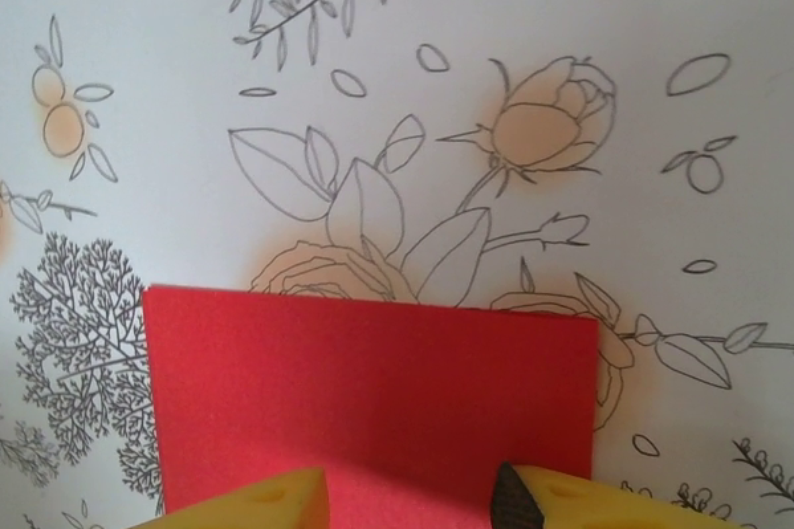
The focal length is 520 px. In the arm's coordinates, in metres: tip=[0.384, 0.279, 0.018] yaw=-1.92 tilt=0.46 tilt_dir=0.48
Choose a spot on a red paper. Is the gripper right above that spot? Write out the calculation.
Red paper: pixel (406, 398)
Going straight down, the gripper lands at: (426, 477)
Error right in the picture ≈ -0.004 m
Error up in the picture ≈ 0.016 m
Picture right, in the arm's axes = (cos(yaw), sin(yaw)) = (cos(-1.92), sin(-1.92)) = (-0.342, -0.940)
Picture up, in the arm's axes = (-sin(yaw), cos(yaw)) = (0.940, -0.342)
Move = error right × picture right + error up × picture up = -0.004 × (-0.342, -0.940) + 0.016 × (0.940, -0.342) = (0.016, -0.002) m
Target = tip + move = (0.384, 0.279) + (0.016, -0.002) = (0.400, 0.277) m
Length of the move = √(0.016² + (-0.002)²) = 0.016 m
Lined up (within 0.02 m)? 0.016 < 0.02, so yes
